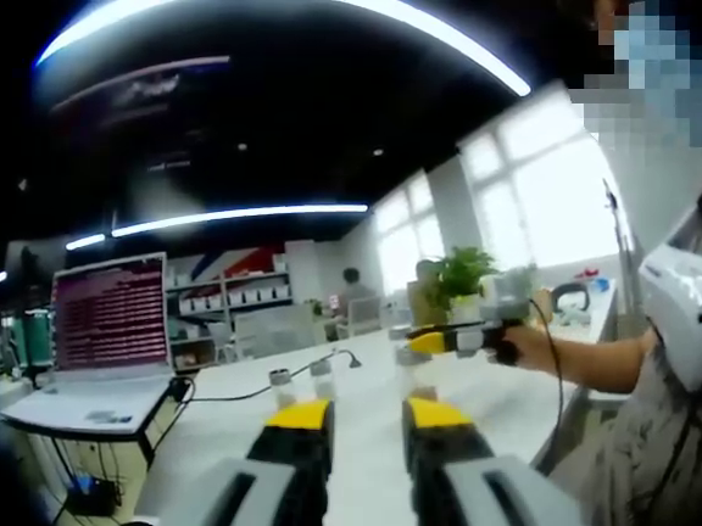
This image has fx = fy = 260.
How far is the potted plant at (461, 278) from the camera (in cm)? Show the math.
Real span ≈ 34.3 cm
Edges: (448, 313), (474, 247)
Span in the image = √((474 - 448)² + (313 - 247)²) = 71 px
Depth = focal length · real span / span in the image = 260 · 34.3 / 71 = 125.6 cm
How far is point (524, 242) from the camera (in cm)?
232.9
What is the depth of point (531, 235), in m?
2.24
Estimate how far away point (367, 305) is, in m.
2.92
